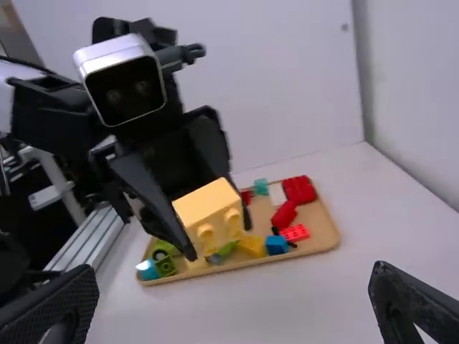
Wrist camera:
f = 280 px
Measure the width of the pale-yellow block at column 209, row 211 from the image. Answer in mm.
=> Roughly 32mm.
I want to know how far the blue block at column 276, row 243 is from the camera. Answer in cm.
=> Roughly 46.7cm.
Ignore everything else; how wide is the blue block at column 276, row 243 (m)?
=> Roughly 0.035m.
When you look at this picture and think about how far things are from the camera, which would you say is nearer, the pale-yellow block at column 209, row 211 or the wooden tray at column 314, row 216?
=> The pale-yellow block.
